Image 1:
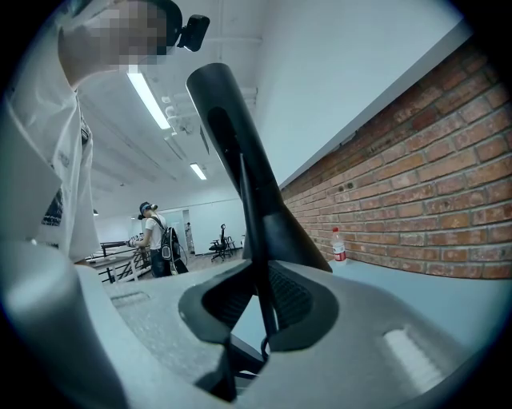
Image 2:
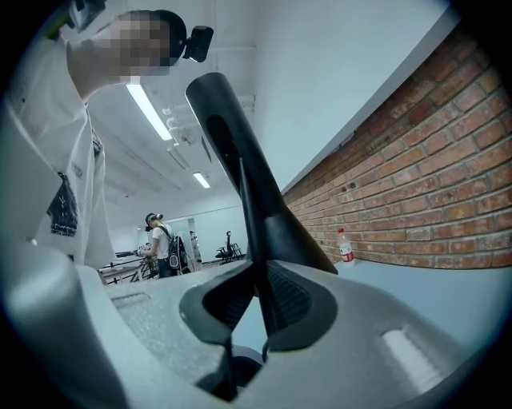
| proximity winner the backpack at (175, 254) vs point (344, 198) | Point (344, 198) |
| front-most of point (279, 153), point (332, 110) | Point (332, 110) |
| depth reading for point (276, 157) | 3.9 ft |
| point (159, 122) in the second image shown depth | 4.3 ft |
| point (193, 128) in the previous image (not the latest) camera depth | 6.0 ft |
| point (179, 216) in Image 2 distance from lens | 14.9 ft |
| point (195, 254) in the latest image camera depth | 14.5 ft |
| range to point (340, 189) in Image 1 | 2.1 ft |
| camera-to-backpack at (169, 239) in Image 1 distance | 4.2 ft |
